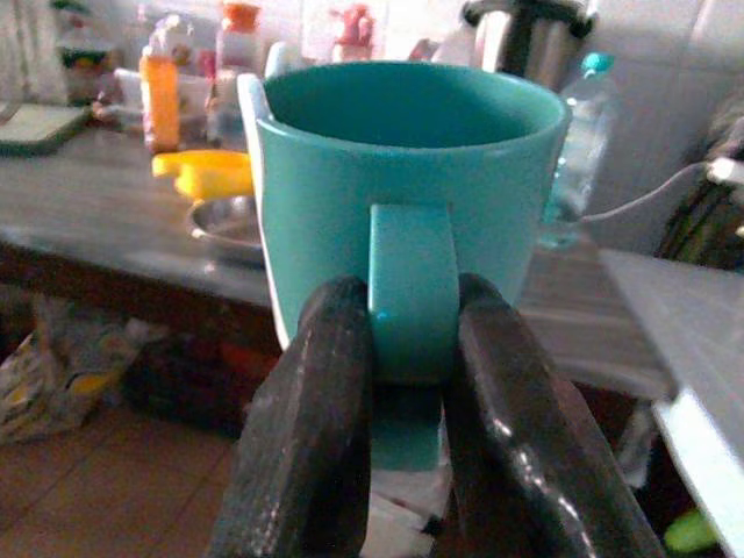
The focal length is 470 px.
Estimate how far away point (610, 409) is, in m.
0.36
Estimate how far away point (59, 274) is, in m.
0.45
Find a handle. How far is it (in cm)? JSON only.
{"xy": [414, 295], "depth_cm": 7.5}
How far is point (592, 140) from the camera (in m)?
0.54
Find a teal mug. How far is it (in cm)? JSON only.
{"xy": [403, 173], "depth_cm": 8.7}
